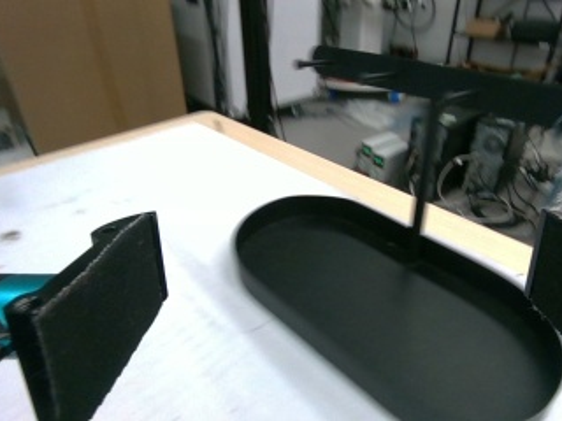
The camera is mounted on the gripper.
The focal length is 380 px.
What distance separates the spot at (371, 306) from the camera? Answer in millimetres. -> ~329mm
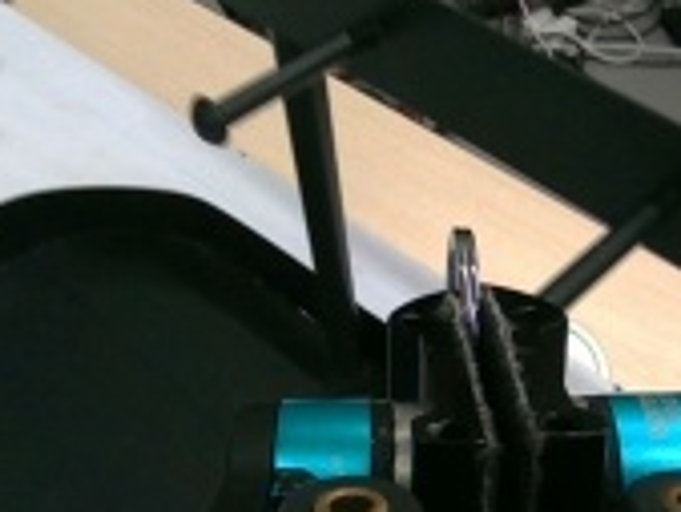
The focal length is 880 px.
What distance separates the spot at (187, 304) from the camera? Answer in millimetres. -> ~361mm
